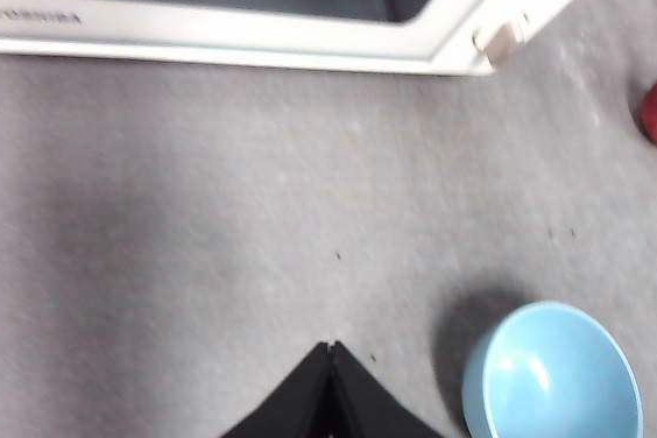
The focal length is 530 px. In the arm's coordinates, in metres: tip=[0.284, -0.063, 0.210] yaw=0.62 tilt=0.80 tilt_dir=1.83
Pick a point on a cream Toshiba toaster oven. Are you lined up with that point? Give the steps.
Cream Toshiba toaster oven: at (239, 25)
Where the gripper would land, going straight down: (212, 432)
Error right in the picture ≈ -0.010 m, ignoring height (the point only appears right of the landing spot because of the viewpoint)
Error up in the picture ≈ 0.227 m
Picture right, in the arm's axes = (cos(yaw), sin(yaw)) = (cos(0.62), sin(0.62)) = (0.814, 0.581)
Picture up, in the arm's axes = (-sin(yaw), cos(yaw)) = (-0.581, 0.814)
Move = error right × picture right + error up × picture up = -0.010 × (0.814, 0.581) + 0.227 × (-0.581, 0.814) = (-0.140, 0.179) m
Goal = tip + move = (0.284, -0.063) + (-0.140, 0.179) = (0.144, 0.116) m
Length of the move = √((-0.140)² + 0.179²) = 0.227 m
Lined up (within 0.02 m)? 0.227 ≥ 0.02, so no
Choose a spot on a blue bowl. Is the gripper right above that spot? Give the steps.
Blue bowl: at (553, 386)
Where the gripper would land, going straight down: (212, 432)
Error right in the picture ≈ 0.240 m
Error up in the picture ≈ 0.033 m
Picture right, in the arm's axes = (cos(yaw), sin(yaw)) = (cos(0.62), sin(0.62)) = (0.814, 0.581)
Picture up, in the arm's axes = (-sin(yaw), cos(yaw)) = (-0.581, 0.814)
Move = error right × picture right + error up × picture up = 0.240 × (0.814, 0.581) + 0.033 × (-0.581, 0.814) = (0.176, 0.166) m
Goal = tip + move = (0.284, -0.063) + (0.176, 0.166) = (0.460, 0.103) m
Length of the move = √(0.176² + 0.166²) = 0.242 m
Lined up (within 0.02 m)? 0.242 ≥ 0.02, so no
